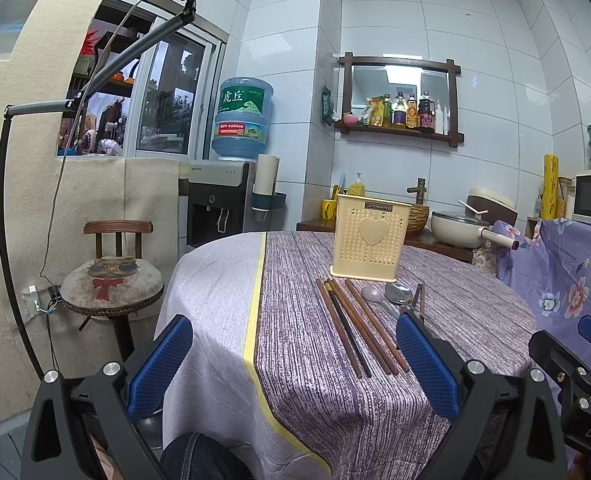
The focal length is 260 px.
distance camera to pixel (275, 124): 1194 millimetres
distance camera to pixel (507, 170): 1065 millimetres
distance camera to pixel (388, 278): 474 millimetres
